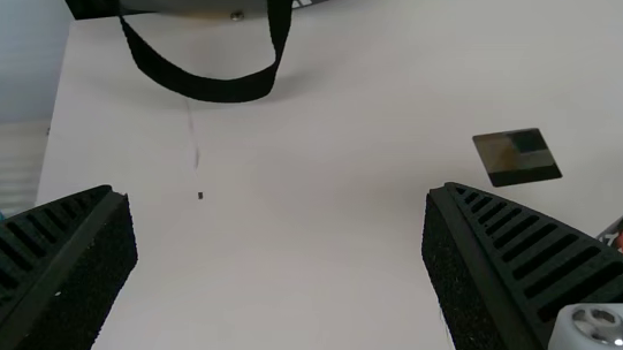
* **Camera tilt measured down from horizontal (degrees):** 60
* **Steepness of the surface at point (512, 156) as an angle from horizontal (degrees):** 0
